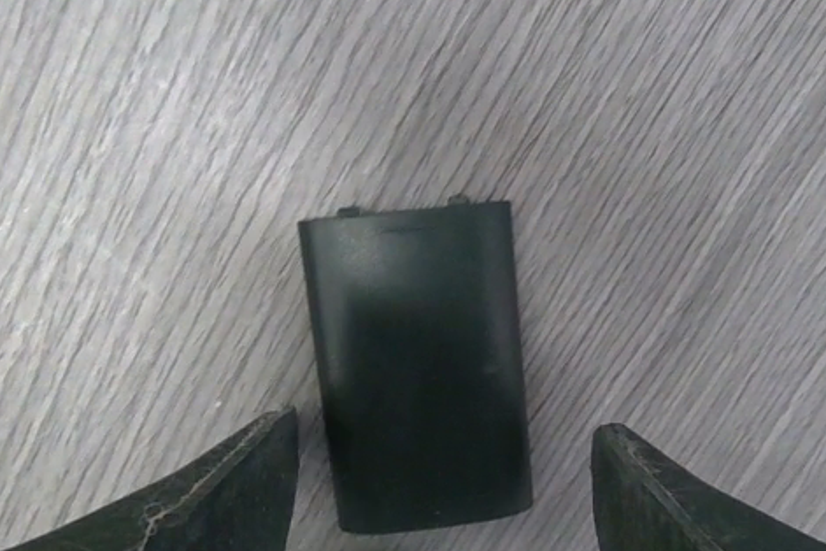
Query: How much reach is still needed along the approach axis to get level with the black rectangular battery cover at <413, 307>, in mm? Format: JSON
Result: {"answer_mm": 11}
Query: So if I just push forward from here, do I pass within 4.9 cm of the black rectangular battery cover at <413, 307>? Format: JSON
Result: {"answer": true}
